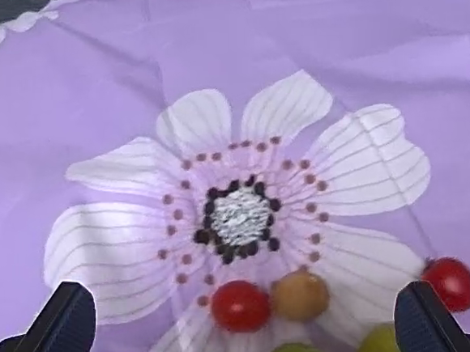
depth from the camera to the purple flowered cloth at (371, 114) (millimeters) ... 310
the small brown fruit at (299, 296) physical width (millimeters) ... 29
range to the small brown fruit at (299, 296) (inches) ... 9.3
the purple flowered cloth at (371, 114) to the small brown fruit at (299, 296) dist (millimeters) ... 132
